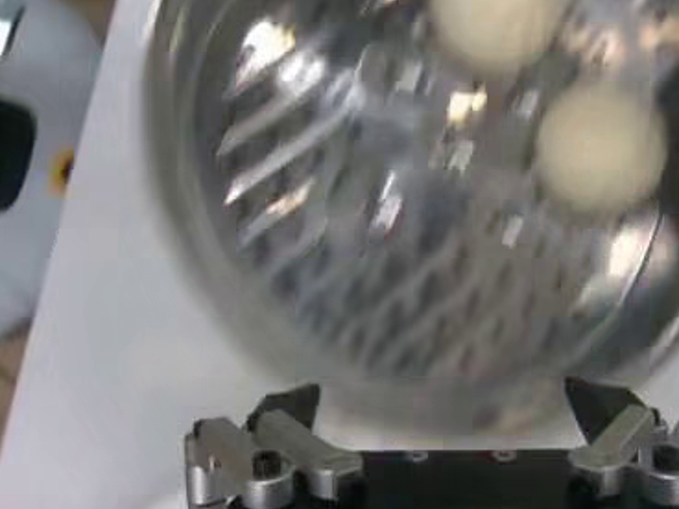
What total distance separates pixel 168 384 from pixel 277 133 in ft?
0.754

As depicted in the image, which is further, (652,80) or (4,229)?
(4,229)

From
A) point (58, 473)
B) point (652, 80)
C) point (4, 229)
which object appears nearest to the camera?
point (652, 80)

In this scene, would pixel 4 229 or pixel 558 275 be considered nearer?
pixel 558 275

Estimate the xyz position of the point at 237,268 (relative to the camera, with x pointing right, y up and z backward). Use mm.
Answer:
(-53, -7, -336)

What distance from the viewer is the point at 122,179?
0.484 metres

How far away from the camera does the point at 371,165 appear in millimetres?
344

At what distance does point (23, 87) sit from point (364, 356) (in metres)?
0.859

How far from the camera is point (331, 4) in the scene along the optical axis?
0.349 meters

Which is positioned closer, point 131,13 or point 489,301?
point 489,301

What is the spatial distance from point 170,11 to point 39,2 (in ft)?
2.820

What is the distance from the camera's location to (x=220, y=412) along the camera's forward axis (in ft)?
1.556

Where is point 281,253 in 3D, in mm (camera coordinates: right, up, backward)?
(-30, 0, -340)

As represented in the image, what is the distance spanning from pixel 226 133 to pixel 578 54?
20.5 cm

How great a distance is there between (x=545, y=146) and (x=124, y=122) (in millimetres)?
322

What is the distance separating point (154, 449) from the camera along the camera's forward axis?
470 mm

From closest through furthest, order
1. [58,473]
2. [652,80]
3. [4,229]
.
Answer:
[652,80]
[58,473]
[4,229]

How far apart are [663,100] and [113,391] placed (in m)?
0.422

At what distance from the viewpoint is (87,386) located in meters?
0.471

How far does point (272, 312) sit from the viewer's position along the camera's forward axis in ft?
1.099

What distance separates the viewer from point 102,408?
0.471m

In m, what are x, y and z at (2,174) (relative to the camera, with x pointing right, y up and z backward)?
(-0.487, 0.117, -0.953)

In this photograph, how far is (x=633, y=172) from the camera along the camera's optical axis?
0.308m
